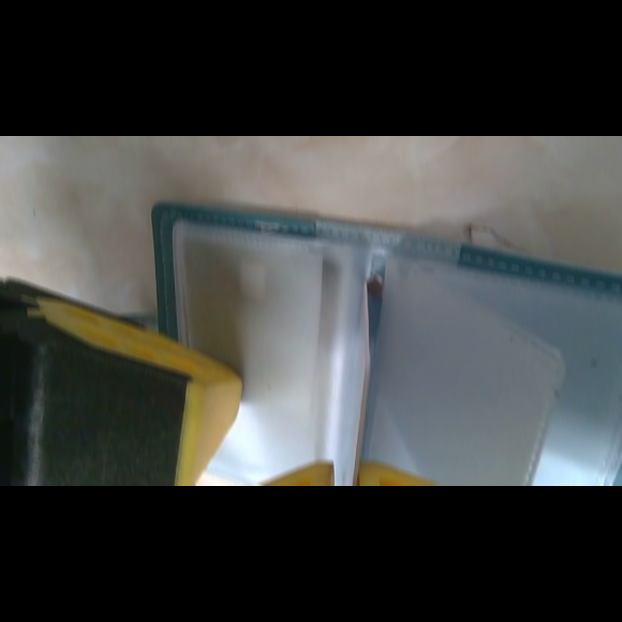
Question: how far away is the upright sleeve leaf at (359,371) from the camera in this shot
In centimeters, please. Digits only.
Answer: 12.8

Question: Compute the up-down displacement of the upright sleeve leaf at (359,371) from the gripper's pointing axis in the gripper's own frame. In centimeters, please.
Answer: up 0.3

